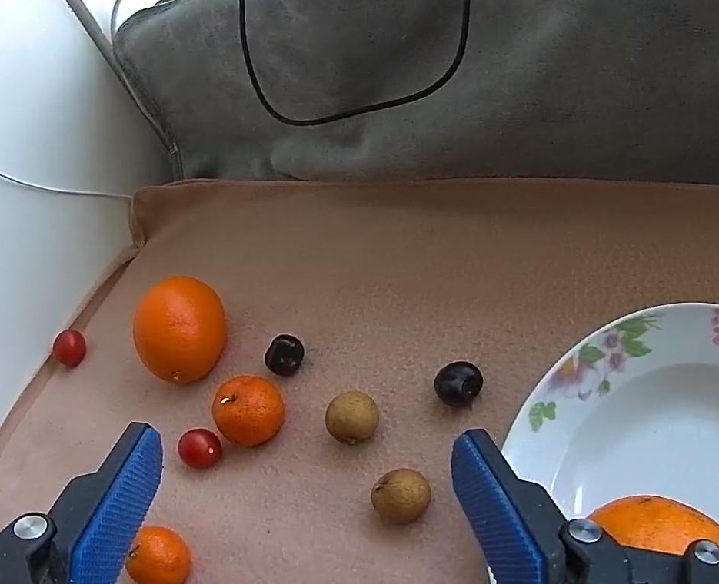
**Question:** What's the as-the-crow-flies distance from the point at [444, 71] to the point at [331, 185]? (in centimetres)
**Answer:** Just about 15.2 centimetres.

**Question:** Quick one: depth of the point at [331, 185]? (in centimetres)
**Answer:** It's 38.6 centimetres away.

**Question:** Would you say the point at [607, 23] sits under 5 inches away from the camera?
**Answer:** nope

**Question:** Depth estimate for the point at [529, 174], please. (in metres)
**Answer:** Around 0.295 metres.

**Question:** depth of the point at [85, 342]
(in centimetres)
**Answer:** Approximately 38.1 centimetres.

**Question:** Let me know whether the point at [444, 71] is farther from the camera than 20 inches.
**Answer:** nope

